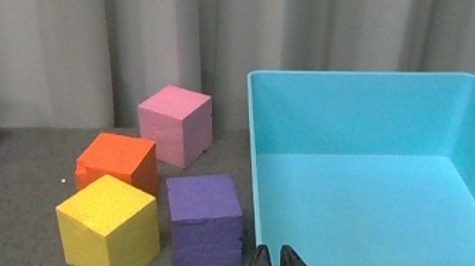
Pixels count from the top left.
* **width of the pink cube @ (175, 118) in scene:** 8.0 centimeters
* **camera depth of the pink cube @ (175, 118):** 60.6 centimeters
